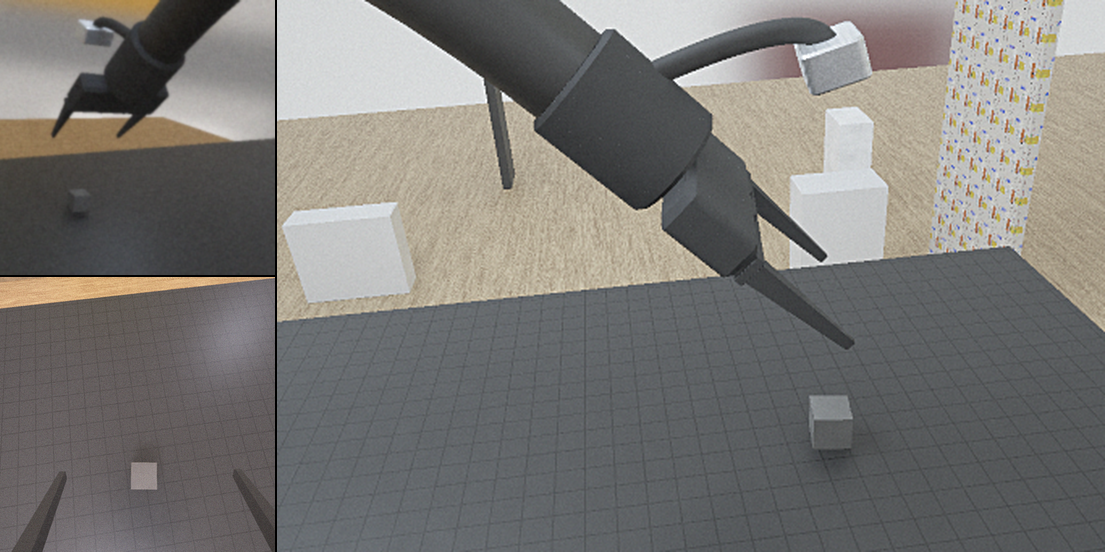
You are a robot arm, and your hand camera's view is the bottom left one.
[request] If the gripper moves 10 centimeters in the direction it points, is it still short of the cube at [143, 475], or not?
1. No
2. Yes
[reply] 1
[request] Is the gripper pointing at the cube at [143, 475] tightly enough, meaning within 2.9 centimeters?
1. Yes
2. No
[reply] 2
